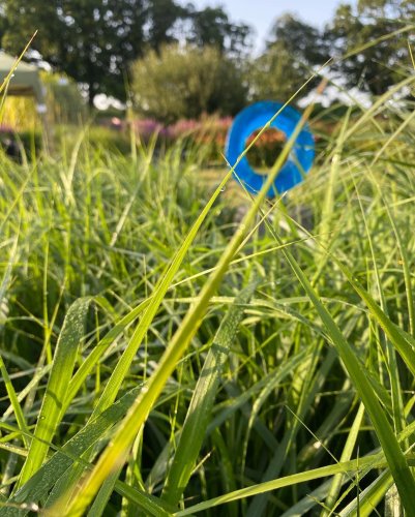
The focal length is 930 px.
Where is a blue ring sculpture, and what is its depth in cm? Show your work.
Position in the image: (282, 124)
Endpoints: (246, 108), (293, 186)
Size in the image = √((293 - 246)² + (186 - 108)²) = 91 px
True size ≈ 24.4 cm
Distance = focal length × true size / size in the image = 930 × 24.4 / 91 = 249.4 cm
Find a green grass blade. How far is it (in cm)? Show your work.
Position in the image: (174, 347)
Endpoints: (75, 515), (310, 105)
Size in the image = √((310 - 75)² + (515 - 105)²) = 473 px
True size ≈ 45.1 cm
Distance = focal length × true size / size in the image = 930 × 45.1 / 473 = 88.7 cm
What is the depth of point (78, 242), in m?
2.01
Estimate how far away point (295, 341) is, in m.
1.60
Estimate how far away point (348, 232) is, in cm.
192.9
